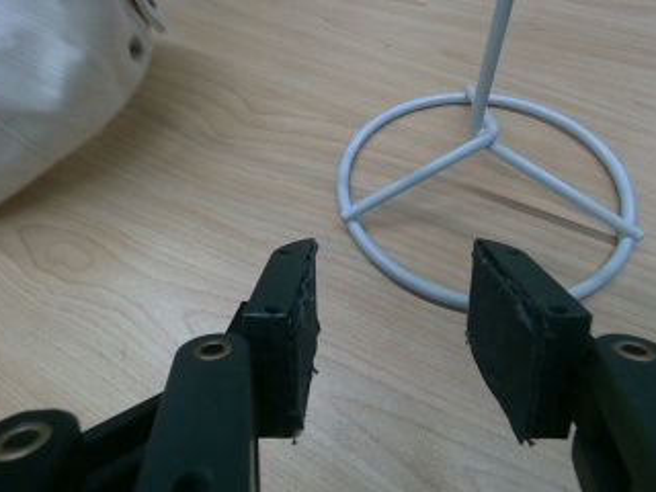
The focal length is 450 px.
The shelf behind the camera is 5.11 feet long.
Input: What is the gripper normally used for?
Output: It is used to grasp and hold objects.
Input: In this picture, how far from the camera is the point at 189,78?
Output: 0.277 metres
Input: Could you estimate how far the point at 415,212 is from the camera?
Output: 0.200 metres
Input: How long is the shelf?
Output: 5.11 feet
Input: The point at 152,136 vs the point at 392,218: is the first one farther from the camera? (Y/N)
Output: Y
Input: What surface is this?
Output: A light wood-grain surface
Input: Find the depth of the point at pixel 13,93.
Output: 0.179 metres
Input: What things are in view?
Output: A round wire stand, a pale fabric item and black gripper jaws
